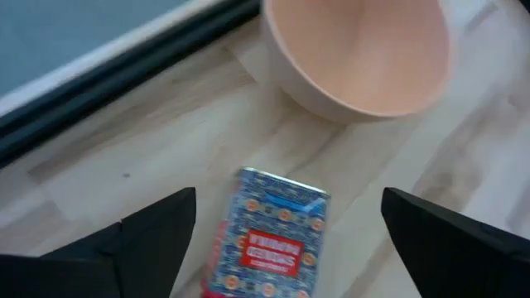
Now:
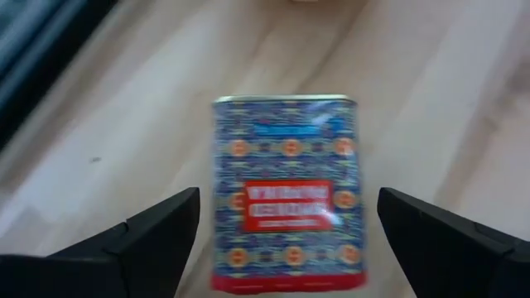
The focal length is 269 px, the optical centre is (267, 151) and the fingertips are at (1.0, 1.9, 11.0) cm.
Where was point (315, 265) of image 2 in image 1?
out of view
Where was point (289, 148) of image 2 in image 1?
[283, 215]
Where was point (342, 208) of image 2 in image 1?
[305, 264]
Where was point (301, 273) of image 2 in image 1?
out of view
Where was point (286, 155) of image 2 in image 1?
[280, 219]
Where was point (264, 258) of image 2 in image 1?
[249, 287]
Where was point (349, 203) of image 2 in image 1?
[311, 262]
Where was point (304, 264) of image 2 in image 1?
[273, 297]
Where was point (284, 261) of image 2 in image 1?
[261, 291]
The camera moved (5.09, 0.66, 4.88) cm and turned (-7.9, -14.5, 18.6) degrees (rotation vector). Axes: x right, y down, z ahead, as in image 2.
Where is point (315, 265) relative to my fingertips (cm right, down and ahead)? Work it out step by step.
Same point in image 1: out of view, so can't triangulate
Estimated depth ≈ 10.6 cm
Right of the camera = (x − centre x) × depth ÷ focal length = (315 − 267) × 10.6 ÷ 269 = 1.9 cm
Down from the camera = (y − centre y) × depth ÷ focal length = (265 − 151) × 10.6 ÷ 269 = 4.5 cm
From the fingertips = (right, down, depth) − fingertips = (1.9, 4.5, 10.6) − (1.0, 1.9, 11.0) = (0.9, 2.6, -0.4) cm
Would closing now pinch that exact spot? no
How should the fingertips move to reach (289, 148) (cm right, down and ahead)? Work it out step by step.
Same point in image 1: (283, 215)
Lens distortion: small
Corrected for the turn = (283, 215) rotated by (7.9, 14.5, -18.6) degrees = (366, 160)
Disparity in x = 366 − 289 = 77 px
Pixels from centre = 366 − 267 = 99 px
Depth = (focal length × move right − pixels from centre × move ahead) ÷ disparity = (269 × 5.09 − 99 × 4.88) ÷ 77 = (1369.21 − 483.12) ÷ 77 = 886.09 ÷ 77 = 11.5 cm
Right of the camera = (x − centre x) × depth ÷ focal length = (289 − 267) × 11.5 ÷ 269 = 0.9 cm
Down from the camera = (y − centre y) × depth ÷ focal length = (148 − 151) × 11.5 ÷ 269 = -0.1 cm
From the fingertips = (right, down, depth) − fingertips = (0.9, -0.1, 11.5) − (1.0, 1.9, 11.0) = (-0.1, -2.0, 0.5) cm
Would closing now pinch that exact spot? maybe
